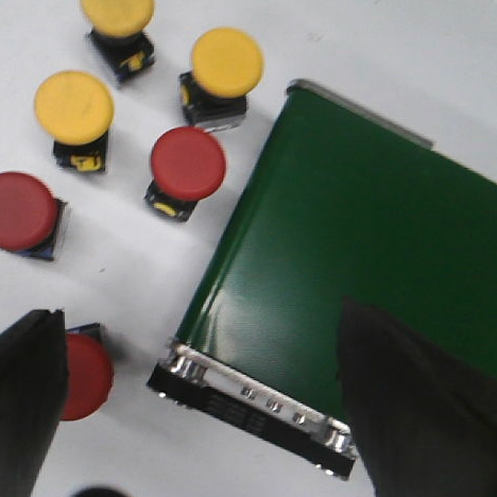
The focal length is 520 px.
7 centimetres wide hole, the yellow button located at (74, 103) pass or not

Yes.

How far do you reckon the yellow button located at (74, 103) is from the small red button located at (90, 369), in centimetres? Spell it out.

Thirteen centimetres.

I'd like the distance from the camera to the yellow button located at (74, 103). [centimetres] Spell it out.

Twenty-six centimetres.

